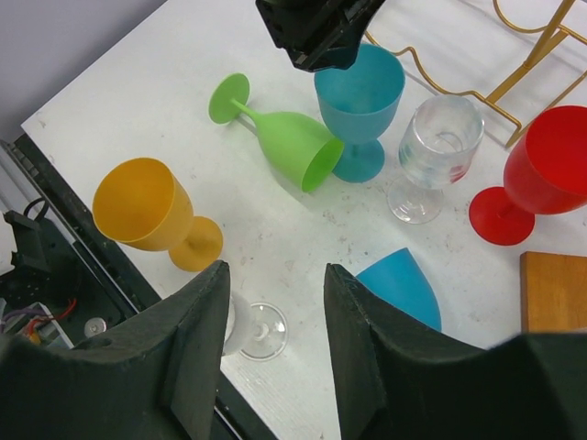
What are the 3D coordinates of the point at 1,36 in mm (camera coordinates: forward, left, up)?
(534, 405, 255)

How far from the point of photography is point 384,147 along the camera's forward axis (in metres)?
0.53

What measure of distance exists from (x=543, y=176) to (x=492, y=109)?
0.24 m

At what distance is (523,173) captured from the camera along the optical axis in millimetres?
347

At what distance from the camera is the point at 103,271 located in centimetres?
52.9

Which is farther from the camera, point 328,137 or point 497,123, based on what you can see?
point 497,123

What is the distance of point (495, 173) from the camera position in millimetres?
503

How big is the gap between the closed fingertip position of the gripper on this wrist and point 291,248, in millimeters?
357

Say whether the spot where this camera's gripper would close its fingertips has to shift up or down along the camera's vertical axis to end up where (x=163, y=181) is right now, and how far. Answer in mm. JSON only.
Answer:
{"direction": "up", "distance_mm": 57}

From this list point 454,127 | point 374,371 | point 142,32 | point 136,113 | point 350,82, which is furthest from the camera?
point 142,32

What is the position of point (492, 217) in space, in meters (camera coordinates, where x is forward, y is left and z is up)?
(0.482, -0.238, 0.003)

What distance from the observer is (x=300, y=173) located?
466 mm

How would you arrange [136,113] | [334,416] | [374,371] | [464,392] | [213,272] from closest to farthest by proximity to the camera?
[464,392] → [374,371] → [213,272] → [334,416] → [136,113]

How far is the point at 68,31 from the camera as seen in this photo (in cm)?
59.6

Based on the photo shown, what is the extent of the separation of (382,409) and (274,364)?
16.78 inches

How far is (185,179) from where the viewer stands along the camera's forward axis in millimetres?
555

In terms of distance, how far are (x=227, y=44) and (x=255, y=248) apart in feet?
1.10

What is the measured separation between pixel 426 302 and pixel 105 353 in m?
0.38

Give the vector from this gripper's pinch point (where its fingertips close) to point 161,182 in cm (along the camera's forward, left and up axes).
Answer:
(25.4, 12.8, 5.6)

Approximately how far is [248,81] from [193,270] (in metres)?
0.27

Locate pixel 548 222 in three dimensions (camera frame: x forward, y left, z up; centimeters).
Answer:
(47.8, -30.3, -0.3)

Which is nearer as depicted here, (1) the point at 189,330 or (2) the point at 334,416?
(1) the point at 189,330

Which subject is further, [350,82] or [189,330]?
[350,82]

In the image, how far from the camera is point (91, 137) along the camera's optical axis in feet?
1.95

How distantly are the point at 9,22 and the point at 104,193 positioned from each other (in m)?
0.36

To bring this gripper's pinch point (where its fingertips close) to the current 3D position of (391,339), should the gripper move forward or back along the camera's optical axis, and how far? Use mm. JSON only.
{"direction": "back", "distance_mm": 73}

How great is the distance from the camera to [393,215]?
503 millimetres
